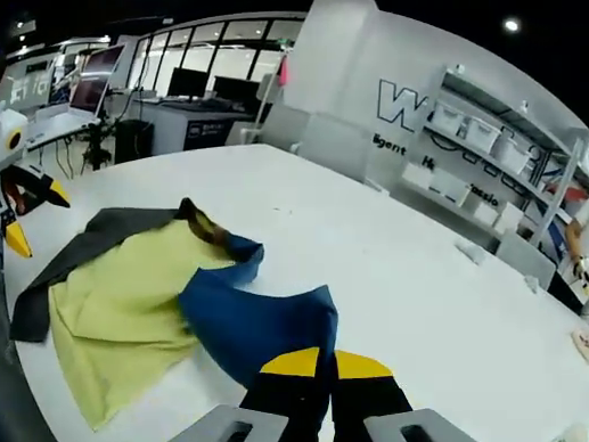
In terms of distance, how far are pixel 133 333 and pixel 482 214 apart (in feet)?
7.915

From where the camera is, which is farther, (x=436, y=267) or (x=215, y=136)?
(x=215, y=136)

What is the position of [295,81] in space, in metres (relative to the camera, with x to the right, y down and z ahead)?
(-0.024, -1.569, 2.383)

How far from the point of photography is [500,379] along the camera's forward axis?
9.20 inches

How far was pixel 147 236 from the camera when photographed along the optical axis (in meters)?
0.342

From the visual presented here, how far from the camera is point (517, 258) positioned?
2.583 feet

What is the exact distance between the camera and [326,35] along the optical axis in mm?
2089

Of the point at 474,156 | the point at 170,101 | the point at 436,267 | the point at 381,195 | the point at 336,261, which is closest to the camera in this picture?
the point at 336,261

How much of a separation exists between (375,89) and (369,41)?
2.095ft

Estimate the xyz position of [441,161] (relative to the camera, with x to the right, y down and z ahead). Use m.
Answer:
(1.543, -0.674, 2.176)

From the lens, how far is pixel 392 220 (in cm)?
75.2

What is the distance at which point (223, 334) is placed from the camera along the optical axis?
176mm

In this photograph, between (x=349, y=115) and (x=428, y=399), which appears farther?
(x=349, y=115)

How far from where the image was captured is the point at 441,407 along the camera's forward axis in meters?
0.199

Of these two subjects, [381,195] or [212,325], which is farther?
[381,195]

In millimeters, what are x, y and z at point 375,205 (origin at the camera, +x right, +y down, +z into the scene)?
(287, -57, 825)

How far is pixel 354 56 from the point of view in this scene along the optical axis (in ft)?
7.078

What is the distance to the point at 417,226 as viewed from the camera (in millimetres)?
783

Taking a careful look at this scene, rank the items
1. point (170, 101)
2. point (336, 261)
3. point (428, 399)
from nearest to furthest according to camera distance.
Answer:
point (428, 399) → point (336, 261) → point (170, 101)

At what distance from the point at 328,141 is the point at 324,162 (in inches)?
5.63

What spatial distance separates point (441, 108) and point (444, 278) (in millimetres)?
1784

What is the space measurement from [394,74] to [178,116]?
88.98 inches

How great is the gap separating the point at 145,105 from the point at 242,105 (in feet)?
3.783
